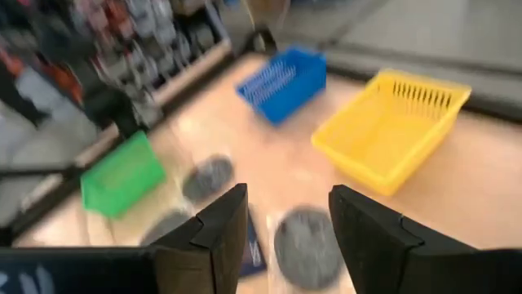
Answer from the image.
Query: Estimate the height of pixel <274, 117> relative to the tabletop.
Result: Its height is 2.1 centimetres.
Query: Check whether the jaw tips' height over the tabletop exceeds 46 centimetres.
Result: nope
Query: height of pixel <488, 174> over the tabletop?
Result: Its height is 0.0 centimetres.
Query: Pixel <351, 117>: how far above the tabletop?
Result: Its height is 4.0 centimetres.
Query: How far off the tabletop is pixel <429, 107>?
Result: Its height is 2.5 centimetres.
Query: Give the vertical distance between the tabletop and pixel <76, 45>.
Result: It's 25.0 centimetres up.
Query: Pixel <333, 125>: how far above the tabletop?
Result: It's 5.2 centimetres up.
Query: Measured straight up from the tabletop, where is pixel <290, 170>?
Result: Its height is 0.0 centimetres.
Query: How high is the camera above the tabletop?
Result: The camera is at 29.6 centimetres.
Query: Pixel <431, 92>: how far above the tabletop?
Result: Its height is 4.4 centimetres.
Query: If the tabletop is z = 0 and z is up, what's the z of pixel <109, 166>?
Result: It's 4.1 centimetres up.
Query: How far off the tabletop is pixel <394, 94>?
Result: It's 2.8 centimetres up.
